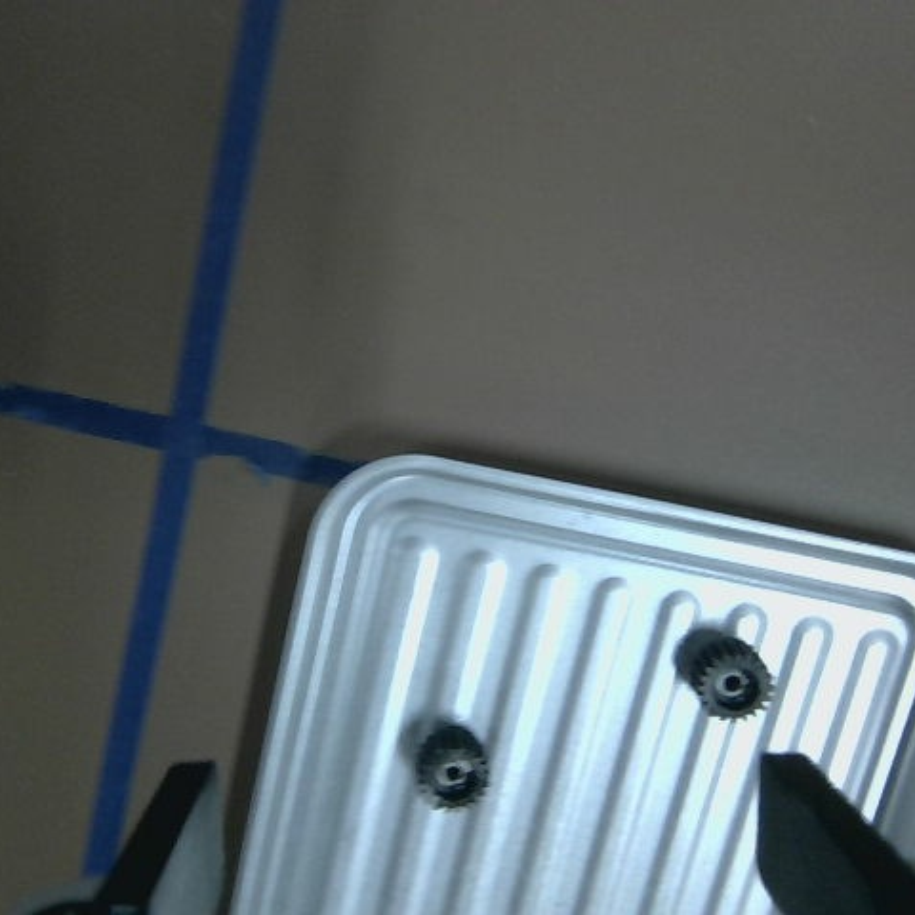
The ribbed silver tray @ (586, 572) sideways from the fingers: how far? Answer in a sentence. The lateral move that lines the hand up with the ribbed silver tray is 3.6 centimetres to the right.
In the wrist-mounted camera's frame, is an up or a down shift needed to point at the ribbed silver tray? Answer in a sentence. Aiming the end effector at the ribbed silver tray requires, in the camera image, a move up.
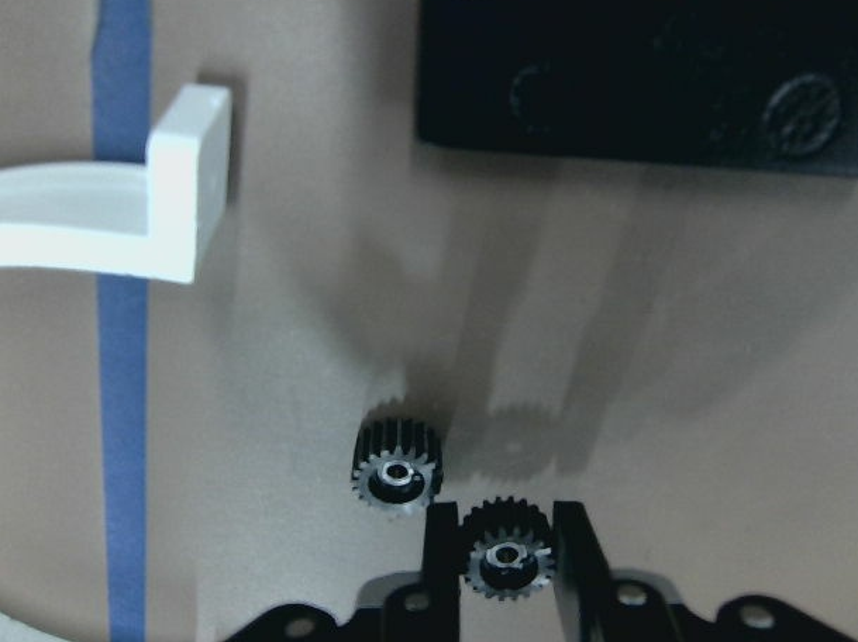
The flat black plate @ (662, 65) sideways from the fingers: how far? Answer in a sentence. The lateral move that lines the hand up with the flat black plate @ (662, 65) is 2.2 centimetres to the right.
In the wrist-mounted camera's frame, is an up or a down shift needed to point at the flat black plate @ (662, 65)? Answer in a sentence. Aiming the end effector at the flat black plate @ (662, 65) requires, in the camera image, a move up.
